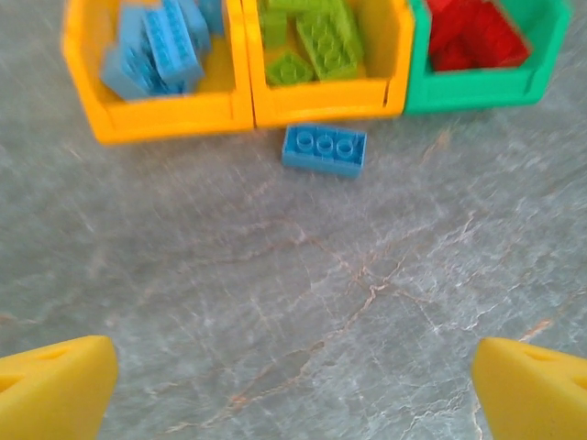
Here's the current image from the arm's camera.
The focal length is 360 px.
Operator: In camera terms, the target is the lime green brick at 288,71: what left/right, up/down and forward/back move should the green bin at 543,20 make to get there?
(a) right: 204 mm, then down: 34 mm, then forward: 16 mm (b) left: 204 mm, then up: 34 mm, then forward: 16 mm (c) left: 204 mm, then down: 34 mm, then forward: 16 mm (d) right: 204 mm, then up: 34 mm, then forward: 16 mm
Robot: (c)
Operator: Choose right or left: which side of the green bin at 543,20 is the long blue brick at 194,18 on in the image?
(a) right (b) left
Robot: (b)
